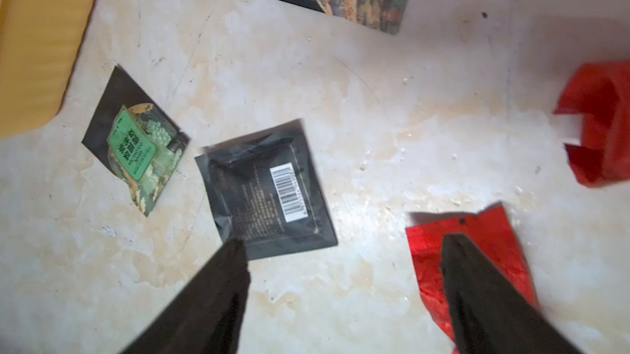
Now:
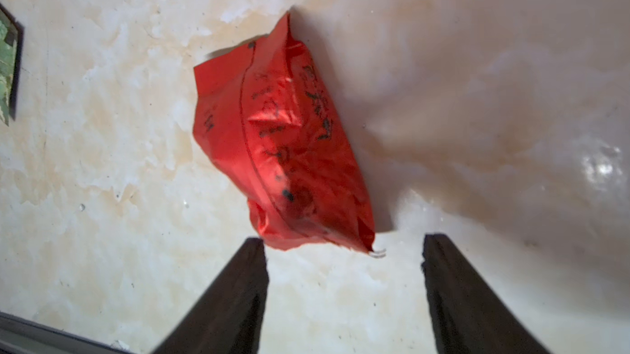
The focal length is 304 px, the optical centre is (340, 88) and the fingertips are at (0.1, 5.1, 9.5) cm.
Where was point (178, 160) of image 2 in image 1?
[354, 283]
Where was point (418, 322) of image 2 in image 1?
out of view
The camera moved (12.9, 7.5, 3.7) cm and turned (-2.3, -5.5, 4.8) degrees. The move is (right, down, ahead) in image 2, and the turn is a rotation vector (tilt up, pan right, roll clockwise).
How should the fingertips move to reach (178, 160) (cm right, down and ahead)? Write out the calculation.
Same point in image 1: (354, 283)
Lens distortion: small
Without the rotation = (354, 283) rotated by (2.3, 5.5, -4.8) degrees = (398, 265)
Disparity in x = 398 − 178 = 220 px
Pixels from centre = 398 − 340 = 58 px
Depth = (focal length × move right − pixels from centre × move ahead) / disparity = (304 × 12.9 − 58 × 3.7) / 220 = (3921.6 − 214.6) / 220 = 3707 / 220 = 16.9 cm
Right of the camera ≈ -9.1 cm
Down from the camera ≈ 3.7 cm
Offset = (right, down, depth) − fingertips = (-9.1, 3.7, 16.9) − (0.1, 5.1, 9.5) = (-9.2, -1.4, 7.4) cm
Between the fingers? no
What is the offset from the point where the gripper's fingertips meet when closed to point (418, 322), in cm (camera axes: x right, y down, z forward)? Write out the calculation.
Same point in image 1: out of view, so can't triangulate
Estimated depth ≈ 12.4 cm
Right of the camera ≈ 3.2 cm
Down from the camera ≈ 8.9 cm
Offset = (right, down, depth) − fingertips = (3.2, 8.9, 12.4) − (0.1, 5.1, 9.5) = (3.1, 3.8, 2.9) cm
Between the fingers? no
